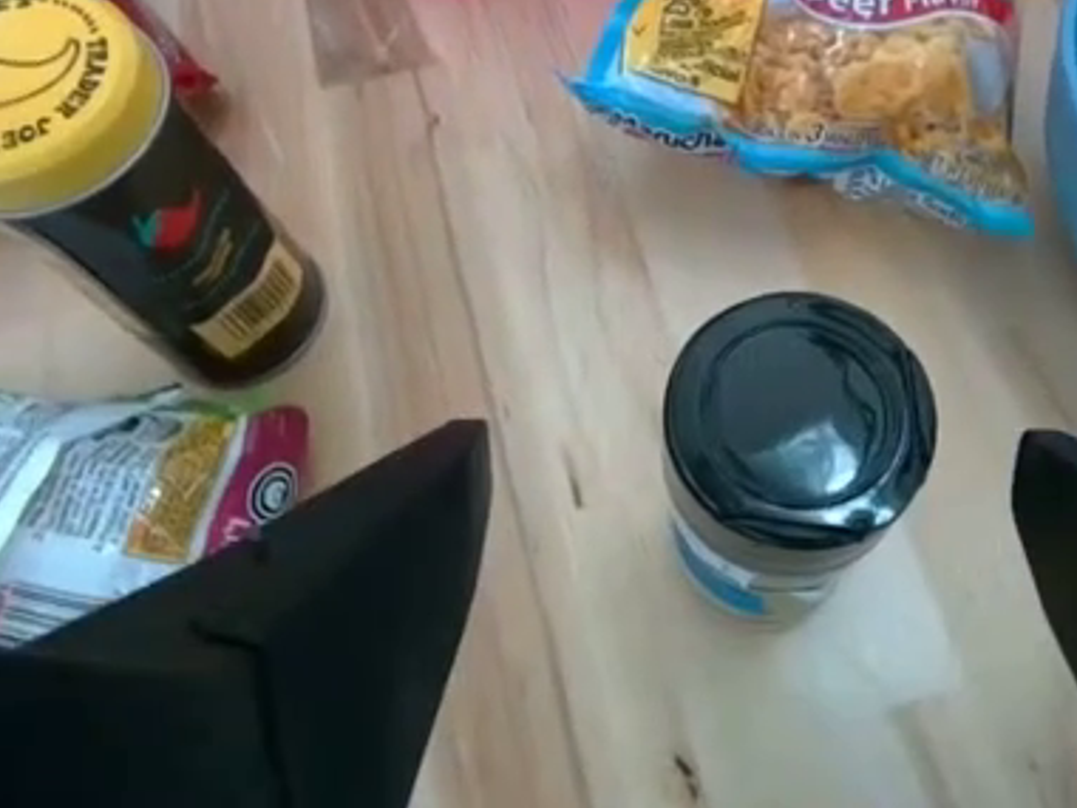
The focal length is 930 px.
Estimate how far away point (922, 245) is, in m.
0.28
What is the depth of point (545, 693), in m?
0.23
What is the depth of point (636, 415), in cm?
26.0
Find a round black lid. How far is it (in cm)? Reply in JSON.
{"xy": [800, 404], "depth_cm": 15.1}
